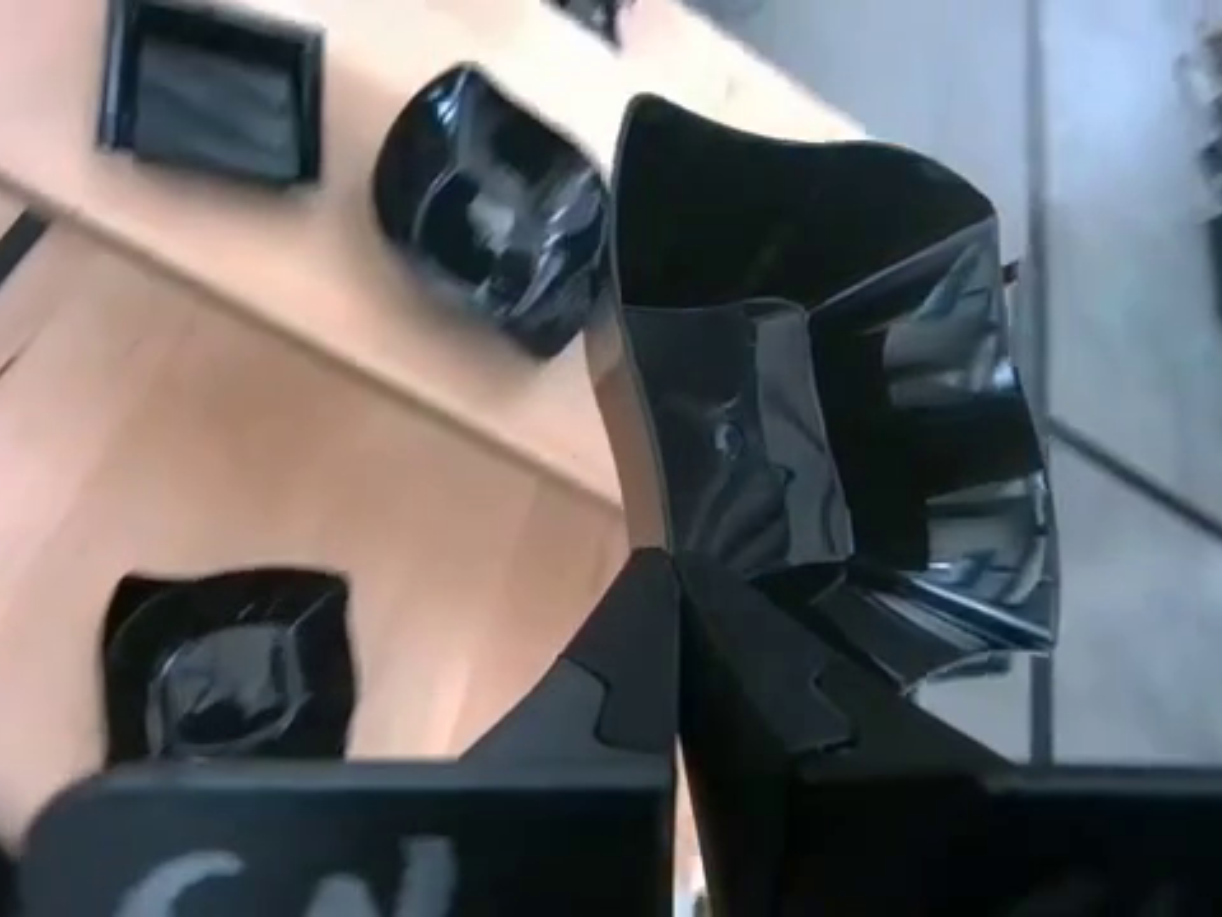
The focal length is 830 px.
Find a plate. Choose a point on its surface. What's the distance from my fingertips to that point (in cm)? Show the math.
Where the fingertips would meet: at (656, 594), depth ≈ 10.9 cm
Plate: at (225, 666), depth ≈ 30.7 cm
Forward = object depth - fingertip depth = 30.7 - 10.9 = 19.8 cm
Right of the fingertips ≈ -14.1 cm
Down from the fingertips ≈ 6.1 cm
Total distance = sqrt(forward^2 + right^2 + down^2) = sqrt(19.8^2 + (-14.1)^2 + 6.1^2) = 25.1 cm
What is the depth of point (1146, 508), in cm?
212.5
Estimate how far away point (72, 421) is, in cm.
35.0
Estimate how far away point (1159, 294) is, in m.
2.52
